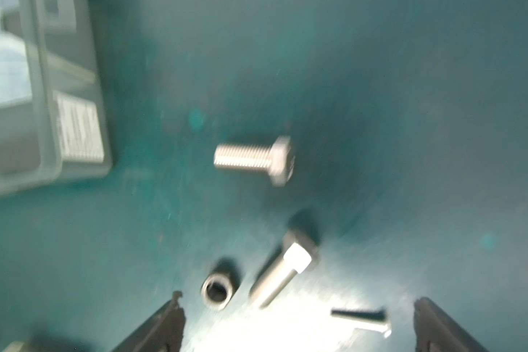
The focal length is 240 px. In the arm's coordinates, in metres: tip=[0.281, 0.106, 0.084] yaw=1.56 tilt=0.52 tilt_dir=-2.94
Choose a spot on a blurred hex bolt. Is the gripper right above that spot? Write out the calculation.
Blurred hex bolt: pixel (284, 268)
Going straight down, the gripper lands at: (305, 265)
Error right in the image ≈ -0.015 m
Error up in the image ≈ -0.005 m
Image right, in the arm's axes = (cos(yaw), sin(yaw)) = (cos(1.56), sin(1.56)) = (0.011, 1.000)
Image up, in the arm's axes = (-sin(yaw), cos(yaw)) = (-1.000, 0.011)
Move = error right × image right + error up × image up = -0.015 × (0.011, 1.000) + (-0.005) × (-1.000, 0.011) = (0.005, -0.015) m
New position = tip + move = (0.281, 0.106) + (0.005, -0.015) = (0.286, 0.091) m
Length of the move = √(0.005² + (-0.015)²) = 0.016 m
Lined up (within 0.02 m)? 0.016 < 0.02, so yes
